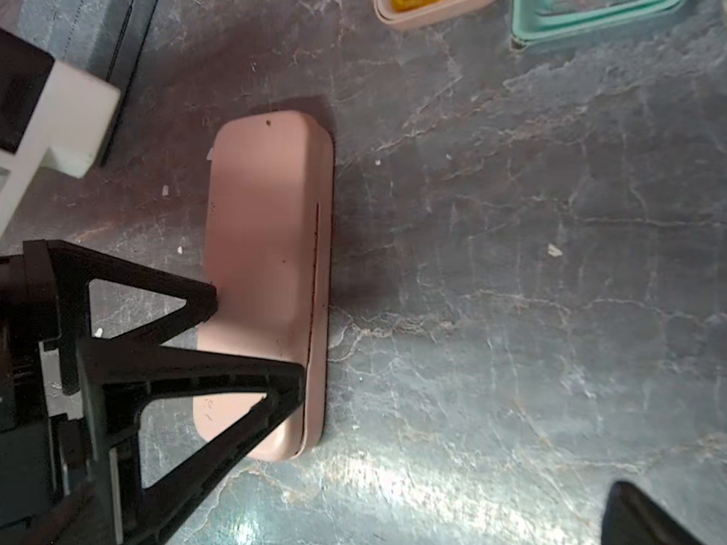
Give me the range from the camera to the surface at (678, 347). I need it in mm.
190 mm

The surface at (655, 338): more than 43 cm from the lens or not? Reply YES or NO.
NO

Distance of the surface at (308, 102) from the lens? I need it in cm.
28.3 cm

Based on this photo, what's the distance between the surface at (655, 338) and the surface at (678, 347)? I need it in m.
0.008 m

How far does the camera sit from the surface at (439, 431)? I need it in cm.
23.6 cm

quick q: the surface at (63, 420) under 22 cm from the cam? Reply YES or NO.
YES

